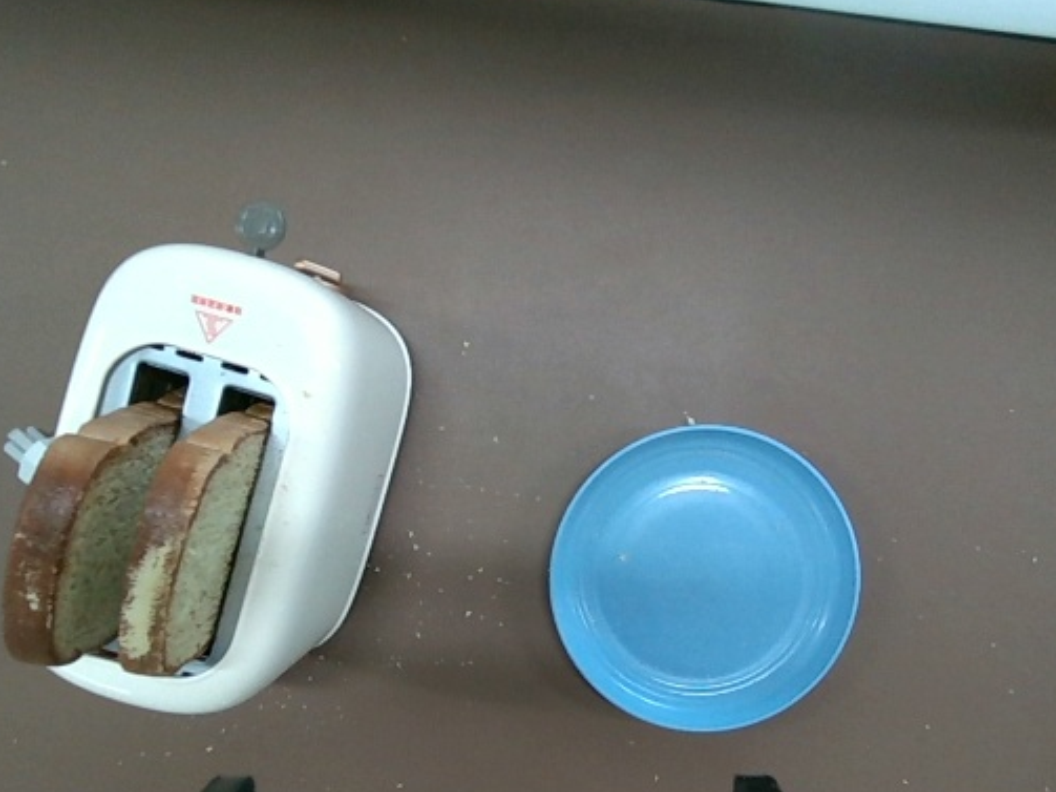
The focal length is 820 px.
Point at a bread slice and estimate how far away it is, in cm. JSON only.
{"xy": [198, 496], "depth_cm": 30.6}
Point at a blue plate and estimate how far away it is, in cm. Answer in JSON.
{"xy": [706, 551], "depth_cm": 53.3}
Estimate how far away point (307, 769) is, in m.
0.548
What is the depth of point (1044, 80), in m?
0.526
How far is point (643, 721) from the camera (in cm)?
54.7
